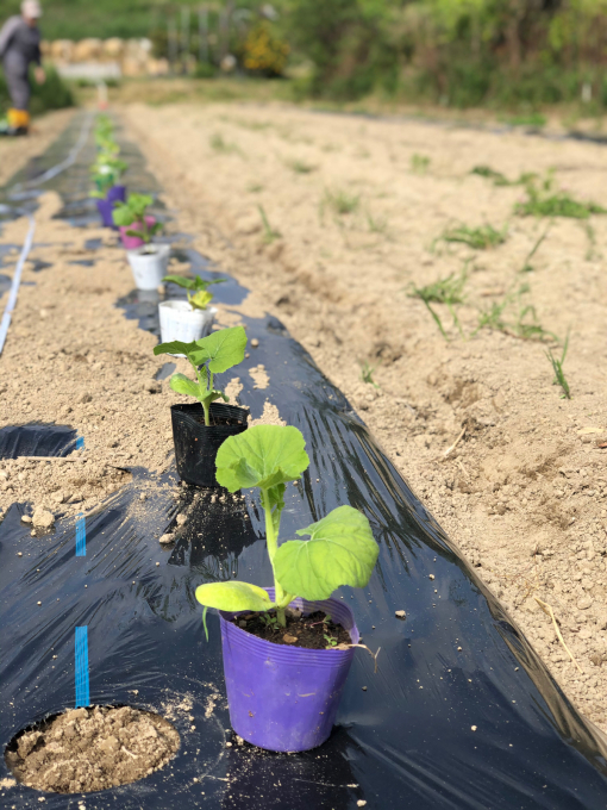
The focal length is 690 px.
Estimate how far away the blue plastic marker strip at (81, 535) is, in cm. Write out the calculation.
Edges: (80, 515), (80, 556)
Physical size ≈ 13.7 cm
Size in pixels = 556 − 515 = 41 px
Depth = focal length × physical size / size in pixels = 690 × 13.7 / 41 = 230.6 cm
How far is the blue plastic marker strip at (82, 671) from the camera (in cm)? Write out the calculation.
Edges: (80, 626), (82, 706)
Physical size ≈ 21.0 cm
Size in pixels = √((82 − 80)² + (706 − 626)²) = 80 px
Depth = focal length × physical size / size in pixels = 690 × 21.0 / 80 = 181.1 cm
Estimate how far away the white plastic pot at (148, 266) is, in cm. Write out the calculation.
Edges: (149, 243), (149, 290)
Physical size ≈ 30.5 cm
Size in pixels = 290 − 243 = 47 px
Depth = focal length × physical size / size in pixels = 690 × 30.5 / 47 = 447.8 cm
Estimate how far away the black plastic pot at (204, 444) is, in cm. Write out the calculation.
Edges: (213, 402), (213, 487)
Physical size ≈ 31.1 cm
Size in pixels = 487 − 402 = 85 px
Depth = focal length × physical size / size in pixels = 690 × 31.1 / 85 = 252.5 cm
